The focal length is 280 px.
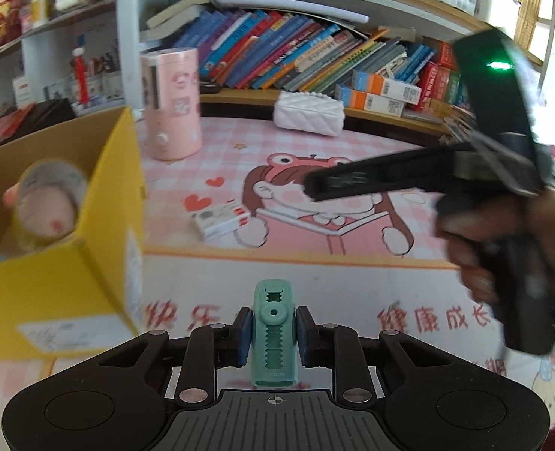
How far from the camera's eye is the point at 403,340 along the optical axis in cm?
8.3

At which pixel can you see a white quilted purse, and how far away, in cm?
[309, 113], 45.3 cm

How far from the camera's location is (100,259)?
5.04 inches

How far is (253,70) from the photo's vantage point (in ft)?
1.784

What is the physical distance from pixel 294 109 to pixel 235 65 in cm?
20.9

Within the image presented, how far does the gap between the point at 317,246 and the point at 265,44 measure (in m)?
0.472

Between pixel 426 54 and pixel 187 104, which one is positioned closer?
pixel 187 104

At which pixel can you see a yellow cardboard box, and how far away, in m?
(99, 220), 0.138 m

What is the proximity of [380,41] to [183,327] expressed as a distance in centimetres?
63.9

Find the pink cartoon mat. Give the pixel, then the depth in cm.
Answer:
(313, 137), 48.2 cm

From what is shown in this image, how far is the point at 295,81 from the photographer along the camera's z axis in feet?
1.852

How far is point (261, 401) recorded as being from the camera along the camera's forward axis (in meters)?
0.055

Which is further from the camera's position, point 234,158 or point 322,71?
point 322,71

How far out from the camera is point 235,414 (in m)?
0.051

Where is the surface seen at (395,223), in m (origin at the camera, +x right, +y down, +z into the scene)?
(0.144, -0.004, 0.320)

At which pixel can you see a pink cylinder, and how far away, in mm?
(172, 104), 333 mm

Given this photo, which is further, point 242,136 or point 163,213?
point 242,136

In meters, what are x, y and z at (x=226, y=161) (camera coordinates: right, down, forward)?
(-0.073, -0.093, 0.392)

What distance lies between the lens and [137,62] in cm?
45.5

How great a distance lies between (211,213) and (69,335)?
0.590ft

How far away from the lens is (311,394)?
5.8cm
